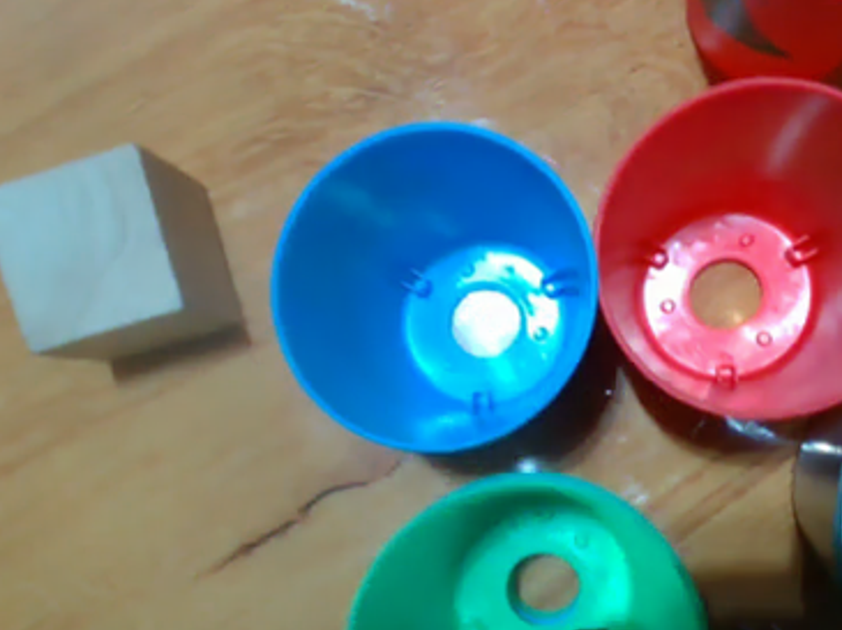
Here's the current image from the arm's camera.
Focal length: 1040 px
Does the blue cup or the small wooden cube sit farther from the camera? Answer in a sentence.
Looking at the blue cup and the small wooden cube, the one further back is the blue cup.
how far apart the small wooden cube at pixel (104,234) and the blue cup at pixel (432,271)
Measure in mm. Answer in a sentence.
The small wooden cube at pixel (104,234) and the blue cup at pixel (432,271) are 97 mm apart.
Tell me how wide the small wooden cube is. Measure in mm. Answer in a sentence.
For the small wooden cube, the width is 66 mm.
